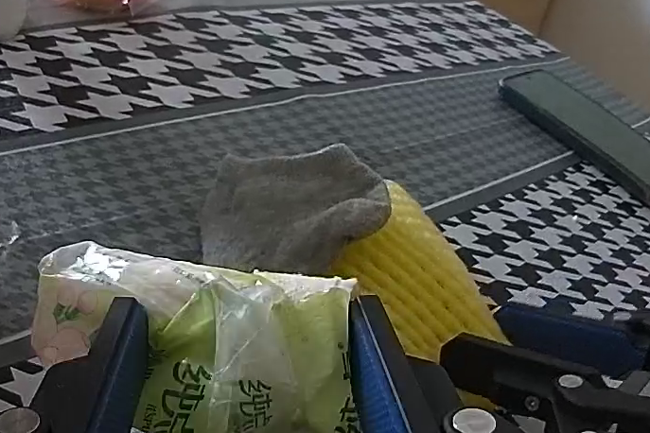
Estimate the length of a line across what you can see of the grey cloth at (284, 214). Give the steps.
True size ≈ 7.3 cm
Edges: (201, 223), (389, 203)
Size in the image = √((389 - 201)² + (223 - 203)²) = 189 px
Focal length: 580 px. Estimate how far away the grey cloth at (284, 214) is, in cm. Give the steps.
Distance from the camera = focal length × true size / size in the image = 580 × 7.3 / 189 = 22.4 cm
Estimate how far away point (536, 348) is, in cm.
17.6
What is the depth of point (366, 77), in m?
0.375
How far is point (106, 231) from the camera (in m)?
0.228
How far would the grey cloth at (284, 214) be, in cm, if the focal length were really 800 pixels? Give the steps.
Distance from the camera = focal length × true size / size in the image = 800 × 7.3 / 189 = 30.9 cm
